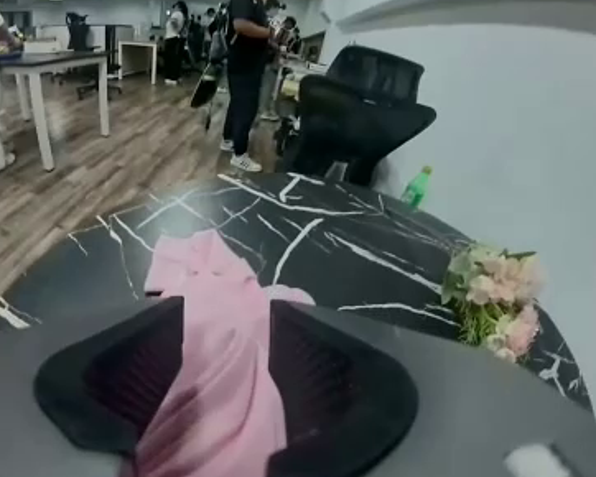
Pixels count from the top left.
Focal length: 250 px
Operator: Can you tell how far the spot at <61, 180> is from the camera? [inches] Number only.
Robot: 43.5
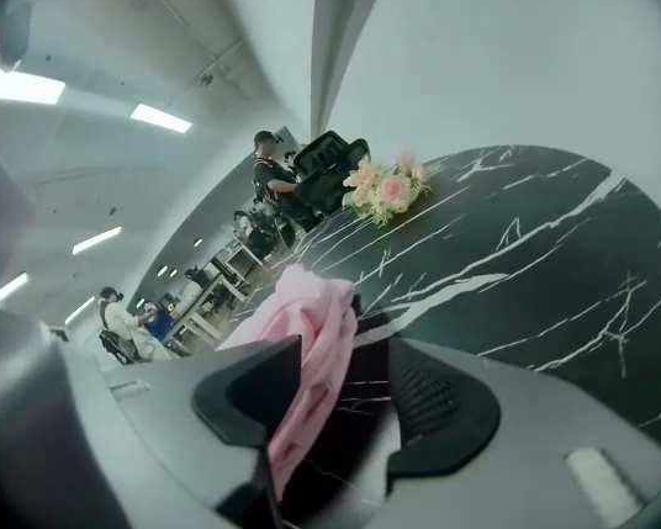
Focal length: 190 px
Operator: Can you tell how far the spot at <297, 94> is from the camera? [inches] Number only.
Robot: 61.9
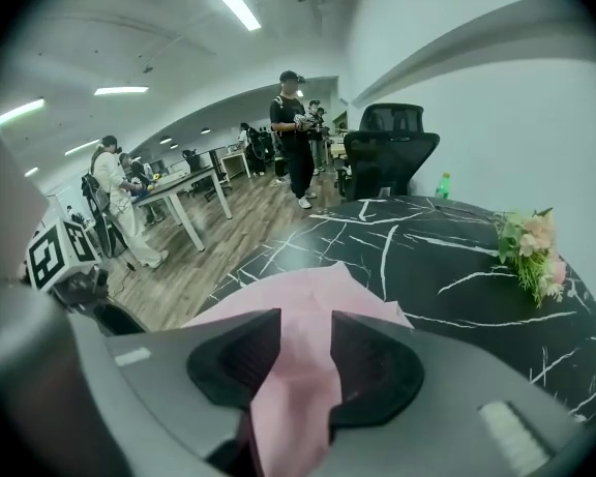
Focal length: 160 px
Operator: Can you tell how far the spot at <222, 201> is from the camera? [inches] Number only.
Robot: 80.5
